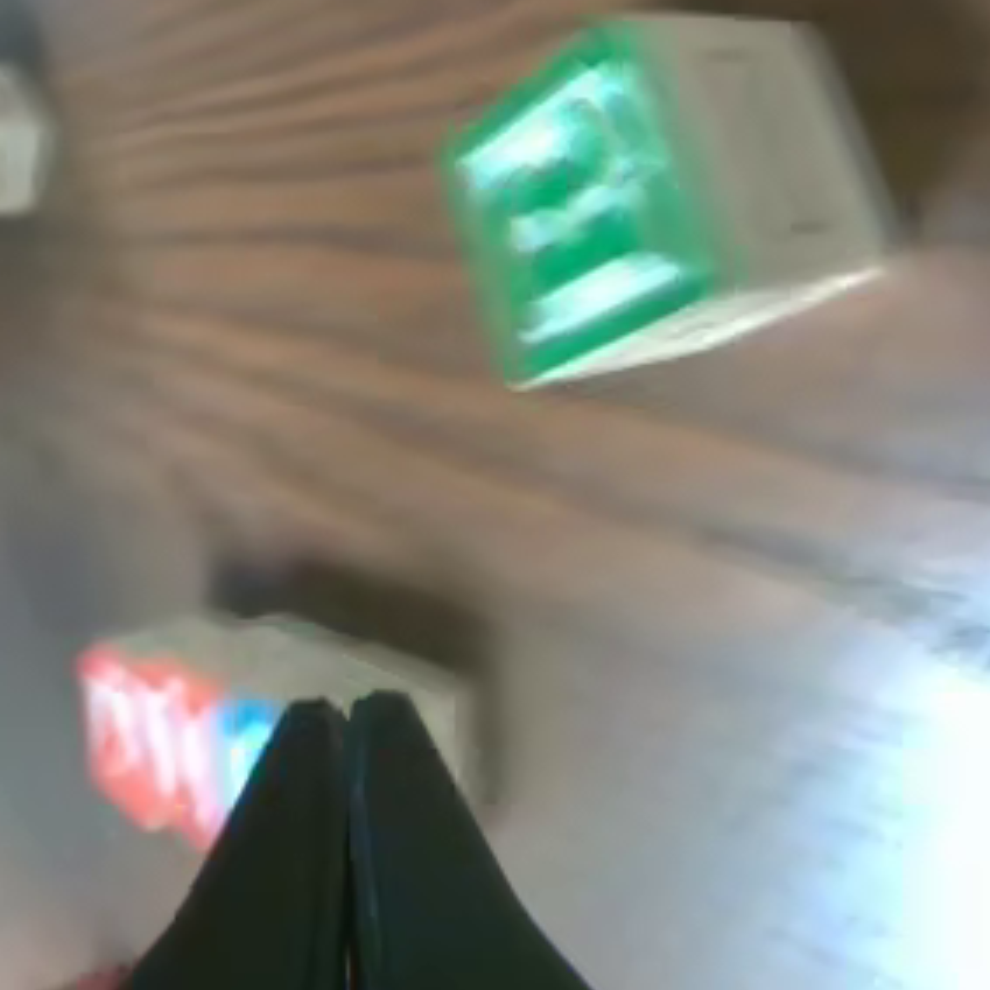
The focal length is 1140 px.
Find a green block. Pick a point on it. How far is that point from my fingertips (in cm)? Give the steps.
Where the fingertips would meet: pixel (330, 782), depth ≈ 9.5 cm
Green block: pixel (666, 190), depth ≈ 10.6 cm
Forward = object depth - fingertip depth = 10.6 - 9.5 = 1.1 cm
Right of the fingertips ≈ 3.1 cm
Down from the fingertips ≈ -5.1 cm
Distance = sqrt(forward^2 + right^2 + down^2) = sqrt(1.1^2 + 3.1^2 + (-5.1)^2) = 6.1 cm
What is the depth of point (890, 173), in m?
0.12
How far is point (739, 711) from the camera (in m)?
0.14
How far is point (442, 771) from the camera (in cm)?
7.9
